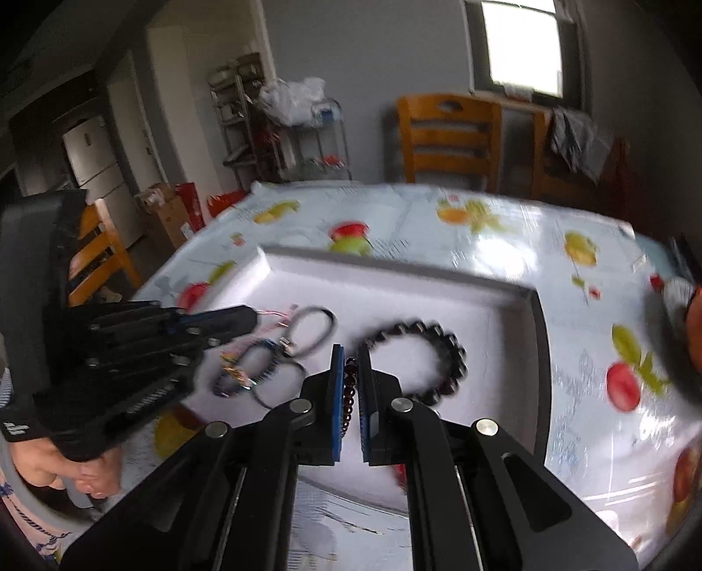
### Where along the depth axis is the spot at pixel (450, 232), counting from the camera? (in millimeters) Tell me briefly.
The camera is 330 millimetres from the spot at pixel (450, 232).

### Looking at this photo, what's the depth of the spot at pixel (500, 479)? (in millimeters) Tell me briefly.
It's 44 millimetres away.

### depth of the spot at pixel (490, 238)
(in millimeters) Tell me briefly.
310 millimetres or so.

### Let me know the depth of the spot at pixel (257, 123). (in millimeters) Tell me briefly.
Approximately 1960 millimetres.

